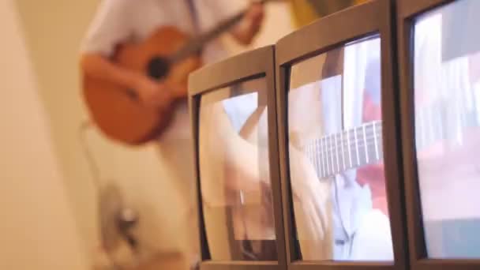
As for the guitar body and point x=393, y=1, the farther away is the guitar body.
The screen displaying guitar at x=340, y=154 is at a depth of 1279 millimetres.
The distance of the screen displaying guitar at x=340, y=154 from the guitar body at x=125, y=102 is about 1459 millimetres.
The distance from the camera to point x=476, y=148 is 1108 millimetres.
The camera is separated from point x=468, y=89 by 1119 millimetres.
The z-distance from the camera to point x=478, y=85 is 1107 millimetres.
